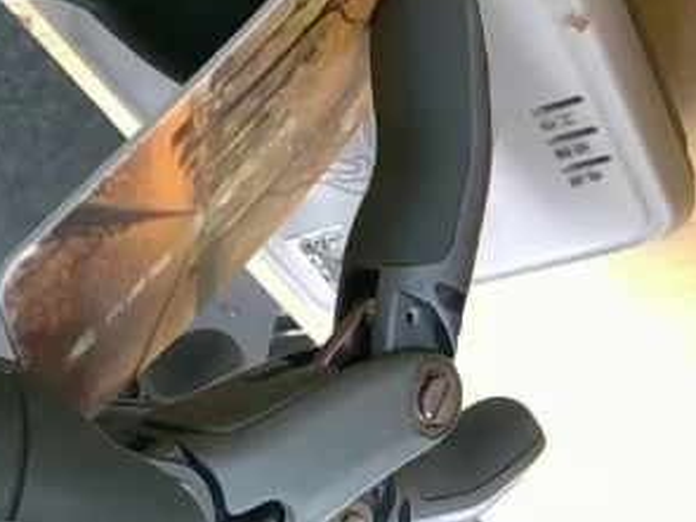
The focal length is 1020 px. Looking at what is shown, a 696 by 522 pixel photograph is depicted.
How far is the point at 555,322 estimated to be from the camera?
0.275 meters

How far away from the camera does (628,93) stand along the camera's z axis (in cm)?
16.8

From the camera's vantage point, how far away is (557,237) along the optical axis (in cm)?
19.7

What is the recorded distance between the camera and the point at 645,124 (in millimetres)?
175

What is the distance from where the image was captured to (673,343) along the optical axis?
28.0 cm

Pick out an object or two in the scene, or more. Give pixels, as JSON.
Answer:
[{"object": "ID card", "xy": [270, 95]}]

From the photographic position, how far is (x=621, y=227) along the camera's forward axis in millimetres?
193

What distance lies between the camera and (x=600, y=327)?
276 mm

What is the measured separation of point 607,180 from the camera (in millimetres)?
183
